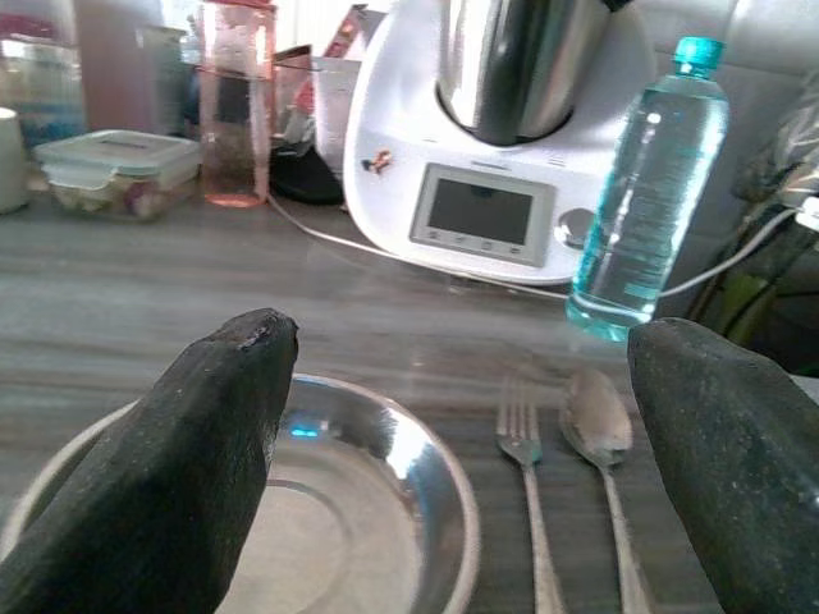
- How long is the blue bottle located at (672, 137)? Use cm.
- Somewhere around 22.6 cm.
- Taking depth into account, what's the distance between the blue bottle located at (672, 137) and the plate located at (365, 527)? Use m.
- That's roughly 0.328 m.
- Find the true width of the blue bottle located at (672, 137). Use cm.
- Around 6.6 cm across.
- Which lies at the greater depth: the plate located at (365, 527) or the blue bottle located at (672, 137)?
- The more distant is the blue bottle.
